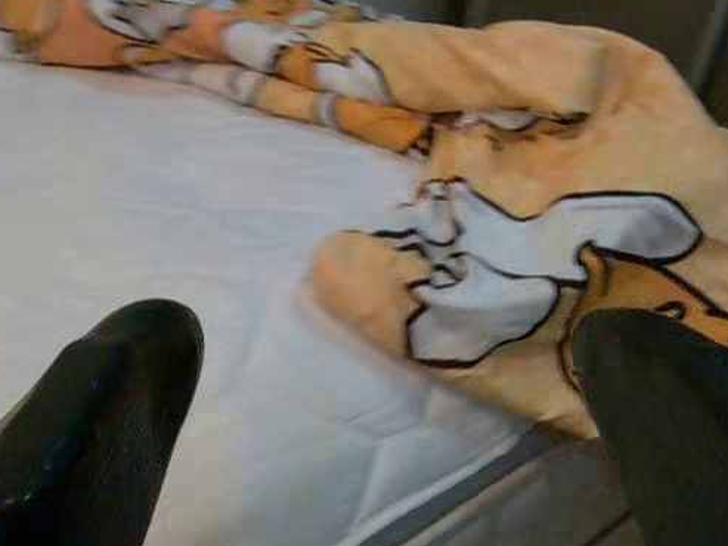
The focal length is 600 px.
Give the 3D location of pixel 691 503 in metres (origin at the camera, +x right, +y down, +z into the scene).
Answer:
(0.040, 0.028, 0.074)

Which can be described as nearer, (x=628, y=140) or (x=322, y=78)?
(x=628, y=140)

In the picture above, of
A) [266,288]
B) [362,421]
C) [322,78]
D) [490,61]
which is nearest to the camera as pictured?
[362,421]

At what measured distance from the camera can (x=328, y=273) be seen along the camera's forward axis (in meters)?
0.404

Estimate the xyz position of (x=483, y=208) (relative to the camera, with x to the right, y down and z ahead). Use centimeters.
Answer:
(9.3, -4.9, 47.4)

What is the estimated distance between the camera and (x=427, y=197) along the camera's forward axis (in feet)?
1.660

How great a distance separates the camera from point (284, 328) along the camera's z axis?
40.0 cm

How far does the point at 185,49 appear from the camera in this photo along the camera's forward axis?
764 mm

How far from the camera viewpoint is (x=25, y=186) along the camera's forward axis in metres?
0.541

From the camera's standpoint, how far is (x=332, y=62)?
26.37 inches

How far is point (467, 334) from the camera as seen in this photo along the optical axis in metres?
0.378

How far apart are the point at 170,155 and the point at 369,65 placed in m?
0.230

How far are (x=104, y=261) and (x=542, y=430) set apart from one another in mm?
340

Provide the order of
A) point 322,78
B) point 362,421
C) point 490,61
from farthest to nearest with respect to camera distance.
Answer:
point 322,78 > point 490,61 > point 362,421

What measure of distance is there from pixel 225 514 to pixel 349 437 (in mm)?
85

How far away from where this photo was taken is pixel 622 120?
494 millimetres

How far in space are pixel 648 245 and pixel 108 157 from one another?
497mm

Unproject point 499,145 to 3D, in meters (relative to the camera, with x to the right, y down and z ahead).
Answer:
(0.120, -0.113, 0.539)

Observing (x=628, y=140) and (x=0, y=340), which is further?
(x=628, y=140)

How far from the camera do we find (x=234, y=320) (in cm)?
40.1

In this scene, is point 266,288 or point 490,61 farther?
point 490,61

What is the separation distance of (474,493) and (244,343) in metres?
0.182

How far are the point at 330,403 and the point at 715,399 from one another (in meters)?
0.313
